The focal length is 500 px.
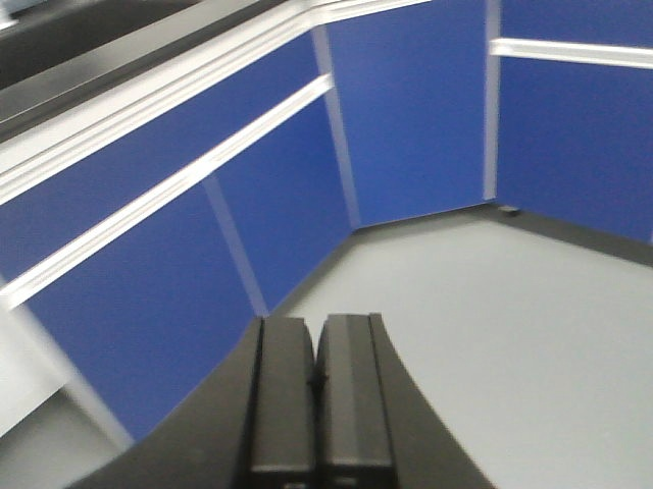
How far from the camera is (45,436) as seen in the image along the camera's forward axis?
3.999ft

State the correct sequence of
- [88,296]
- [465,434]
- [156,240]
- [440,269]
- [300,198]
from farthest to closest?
[440,269] → [300,198] → [465,434] → [156,240] → [88,296]

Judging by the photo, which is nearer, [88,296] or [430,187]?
[88,296]

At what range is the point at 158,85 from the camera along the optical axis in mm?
818

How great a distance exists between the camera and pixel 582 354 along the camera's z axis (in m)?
1.061

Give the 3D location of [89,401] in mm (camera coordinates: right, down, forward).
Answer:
(-407, 323, 916)

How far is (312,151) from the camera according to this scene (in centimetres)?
114.3

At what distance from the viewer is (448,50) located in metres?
1.099

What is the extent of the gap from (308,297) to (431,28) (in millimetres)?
709

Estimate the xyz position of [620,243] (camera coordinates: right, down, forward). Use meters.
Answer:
(0.738, 0.051, 1.229)

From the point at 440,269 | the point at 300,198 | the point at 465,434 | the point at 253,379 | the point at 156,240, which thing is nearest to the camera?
the point at 253,379

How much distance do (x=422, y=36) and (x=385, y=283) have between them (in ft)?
1.974

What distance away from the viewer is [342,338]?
0.104 m

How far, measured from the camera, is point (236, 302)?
42.55 inches

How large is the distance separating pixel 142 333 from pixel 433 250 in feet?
2.559

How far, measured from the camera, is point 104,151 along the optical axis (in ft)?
2.586

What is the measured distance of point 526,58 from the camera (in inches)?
42.90

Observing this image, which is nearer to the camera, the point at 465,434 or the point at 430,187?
the point at 465,434

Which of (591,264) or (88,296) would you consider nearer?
(88,296)

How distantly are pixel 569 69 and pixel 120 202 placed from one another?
91.3 centimetres

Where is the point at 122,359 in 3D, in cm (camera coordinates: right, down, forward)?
(-34.7, 24.6, 91.6)

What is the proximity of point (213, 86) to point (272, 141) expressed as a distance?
0.604 ft

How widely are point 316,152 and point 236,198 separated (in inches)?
9.80
